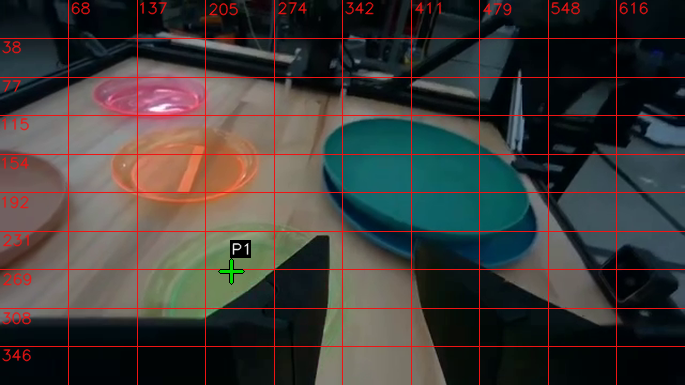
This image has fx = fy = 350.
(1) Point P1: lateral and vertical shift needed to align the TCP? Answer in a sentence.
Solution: To point right at point P1, I need to shift 10.9 centimetres left and 11.0 centimetres down.
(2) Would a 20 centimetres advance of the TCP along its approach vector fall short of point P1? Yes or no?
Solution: No
